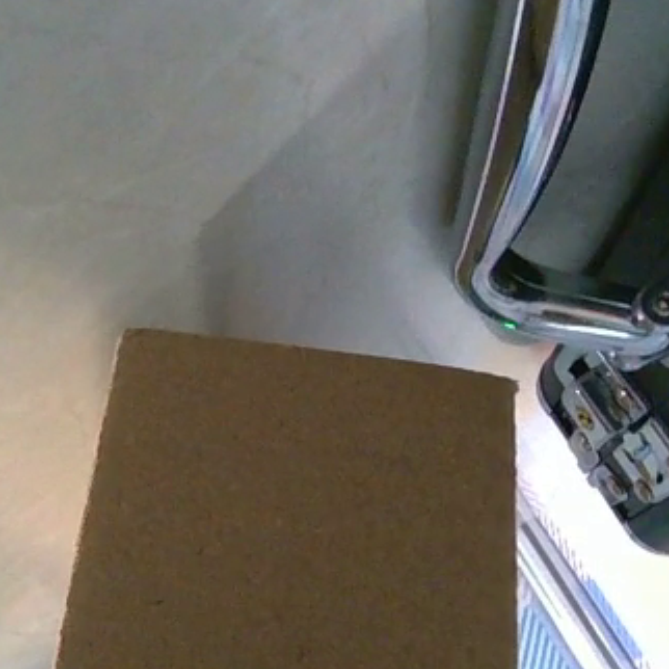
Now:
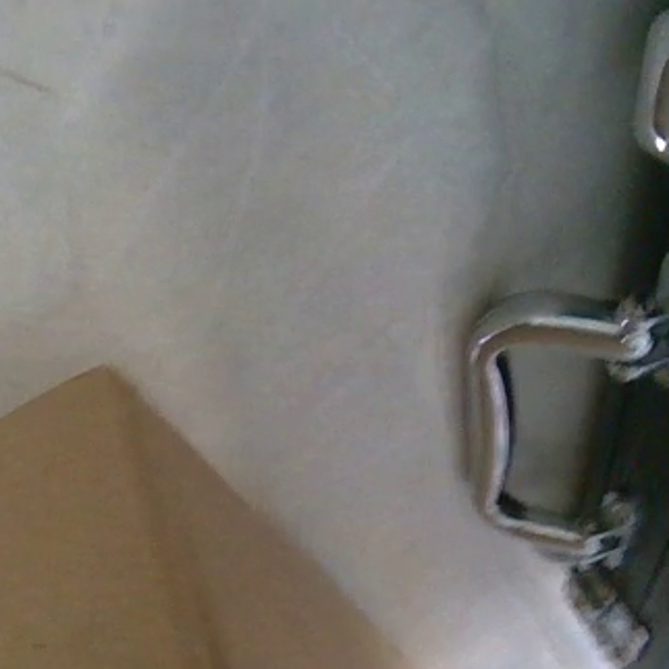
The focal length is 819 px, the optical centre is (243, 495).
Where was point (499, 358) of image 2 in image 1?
out of view
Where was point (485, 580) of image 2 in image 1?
hidden
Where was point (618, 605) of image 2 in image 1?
[651, 426]
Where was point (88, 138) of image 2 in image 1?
out of view
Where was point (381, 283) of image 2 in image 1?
out of view
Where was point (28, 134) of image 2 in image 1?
out of view
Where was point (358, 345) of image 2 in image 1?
out of view
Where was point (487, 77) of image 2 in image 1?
out of view
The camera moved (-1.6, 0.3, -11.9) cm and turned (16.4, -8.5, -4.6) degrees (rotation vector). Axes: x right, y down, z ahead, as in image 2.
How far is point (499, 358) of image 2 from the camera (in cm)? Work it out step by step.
In image 1: out of view, so can't triangulate
Depth ≈ 18.7 cm
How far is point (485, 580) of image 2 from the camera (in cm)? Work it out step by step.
In image 1: hidden, so can't triangulate
Depth ≈ 31.7 cm
